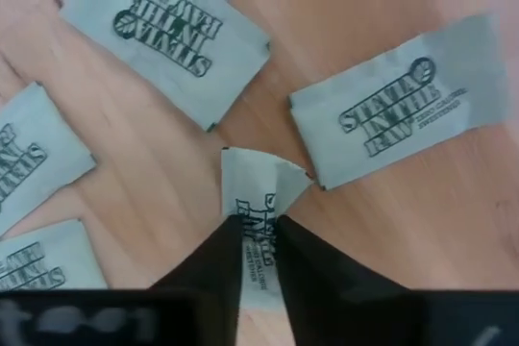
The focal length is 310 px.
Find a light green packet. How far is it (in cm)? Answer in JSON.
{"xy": [426, 92], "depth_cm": 9.7}
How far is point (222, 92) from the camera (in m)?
0.10
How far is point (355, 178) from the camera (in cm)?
10.4
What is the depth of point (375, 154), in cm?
10.2
